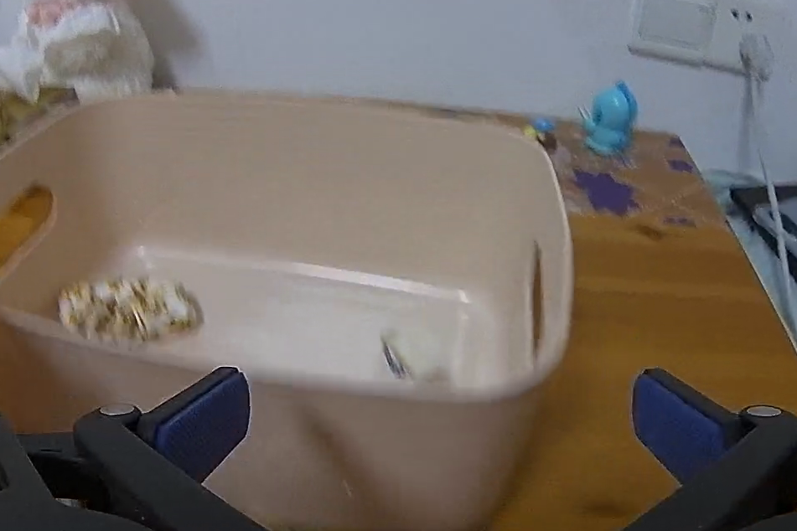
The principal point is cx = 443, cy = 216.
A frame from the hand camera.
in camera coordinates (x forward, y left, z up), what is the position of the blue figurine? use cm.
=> 59.3, -15.8, 10.7
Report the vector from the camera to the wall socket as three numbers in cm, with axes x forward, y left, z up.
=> 61.1, -27.4, 22.2
